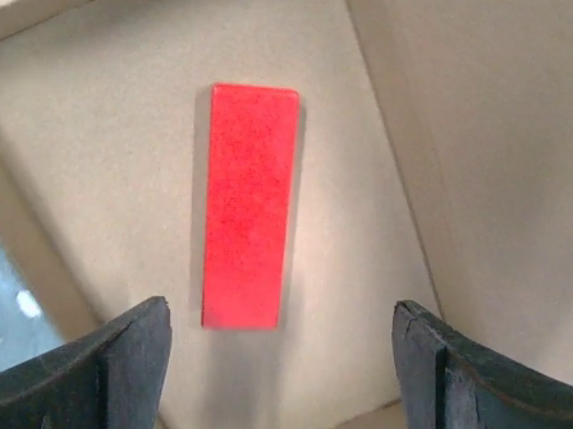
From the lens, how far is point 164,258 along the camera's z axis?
0.19m

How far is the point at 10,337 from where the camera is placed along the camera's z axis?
19.0 centimetres

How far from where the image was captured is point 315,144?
0.19 meters

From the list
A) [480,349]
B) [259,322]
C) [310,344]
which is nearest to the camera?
[480,349]

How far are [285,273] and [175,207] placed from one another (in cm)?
5.0

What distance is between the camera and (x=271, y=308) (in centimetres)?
18.6

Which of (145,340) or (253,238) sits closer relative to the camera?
(145,340)

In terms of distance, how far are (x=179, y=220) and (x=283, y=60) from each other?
0.223 feet

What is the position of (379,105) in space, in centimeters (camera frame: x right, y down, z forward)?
(3.4, -4.0, 18.6)

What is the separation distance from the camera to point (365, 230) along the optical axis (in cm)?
19.9

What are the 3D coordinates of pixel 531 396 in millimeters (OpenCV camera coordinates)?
(36, 26, 70)

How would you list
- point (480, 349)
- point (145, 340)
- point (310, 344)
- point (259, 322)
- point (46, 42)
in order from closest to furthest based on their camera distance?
point (480, 349) < point (145, 340) < point (46, 42) < point (259, 322) < point (310, 344)

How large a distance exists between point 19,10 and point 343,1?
100mm

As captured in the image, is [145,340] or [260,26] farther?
[260,26]

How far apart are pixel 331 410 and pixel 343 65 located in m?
0.15

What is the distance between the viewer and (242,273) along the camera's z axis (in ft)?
0.59

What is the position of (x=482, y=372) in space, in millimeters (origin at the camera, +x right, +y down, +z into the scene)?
(34, 27, 84)

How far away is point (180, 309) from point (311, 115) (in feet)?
0.29

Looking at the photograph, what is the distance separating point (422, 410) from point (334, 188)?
0.10 m

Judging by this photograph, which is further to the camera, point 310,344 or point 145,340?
point 310,344

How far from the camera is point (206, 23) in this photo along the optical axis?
0.17 metres

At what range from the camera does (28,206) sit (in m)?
0.18

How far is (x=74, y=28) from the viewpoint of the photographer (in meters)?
0.17
